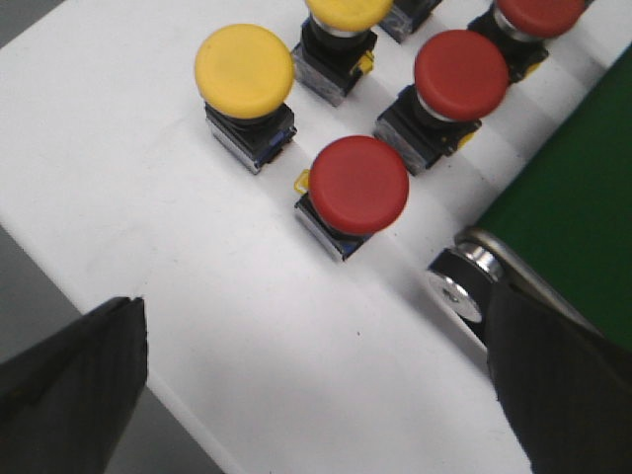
Q1. A sideways reach starts at the yellow button @ (244, 66) and ends at the red button @ (358, 177). Which image direction is that, left or right?
A1. Right

Q2. Suppose someone at the camera is told the red button @ (358, 177) is rightward of the yellow button @ (244, 66). Were they told the truth?
A2. Yes

